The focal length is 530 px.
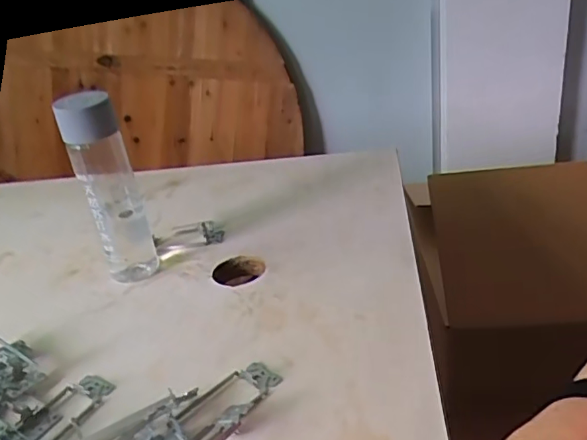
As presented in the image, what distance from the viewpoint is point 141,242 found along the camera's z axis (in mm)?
604

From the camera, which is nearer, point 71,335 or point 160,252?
point 71,335

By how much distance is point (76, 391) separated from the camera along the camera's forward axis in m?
0.438

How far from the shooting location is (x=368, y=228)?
624mm

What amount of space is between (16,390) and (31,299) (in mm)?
163

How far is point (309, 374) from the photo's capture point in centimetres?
42.4

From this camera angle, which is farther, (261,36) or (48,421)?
(261,36)

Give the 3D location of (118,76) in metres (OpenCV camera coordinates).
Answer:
(-0.474, -0.388, 1.426)

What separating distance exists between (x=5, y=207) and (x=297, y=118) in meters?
0.876

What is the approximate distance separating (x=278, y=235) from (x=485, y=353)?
48.8 cm

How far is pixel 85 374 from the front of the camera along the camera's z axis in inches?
18.22

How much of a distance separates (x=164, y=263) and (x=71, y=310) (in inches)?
4.41

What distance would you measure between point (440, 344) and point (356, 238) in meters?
0.396

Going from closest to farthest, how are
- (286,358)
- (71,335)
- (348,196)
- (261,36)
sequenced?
(286,358)
(71,335)
(348,196)
(261,36)

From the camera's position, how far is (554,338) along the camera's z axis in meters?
0.896

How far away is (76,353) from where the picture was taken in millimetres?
491

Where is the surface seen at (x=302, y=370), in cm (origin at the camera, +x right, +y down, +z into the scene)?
(0.7, 12.3, 42.9)

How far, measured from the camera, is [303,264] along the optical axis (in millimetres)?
570

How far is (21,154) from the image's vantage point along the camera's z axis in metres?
1.463

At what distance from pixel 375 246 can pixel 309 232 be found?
0.084 metres

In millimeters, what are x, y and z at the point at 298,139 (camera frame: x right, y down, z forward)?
(15, -243, 1594)

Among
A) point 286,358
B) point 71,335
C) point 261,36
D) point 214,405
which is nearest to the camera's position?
point 214,405

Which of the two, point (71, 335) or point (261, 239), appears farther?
point (261, 239)
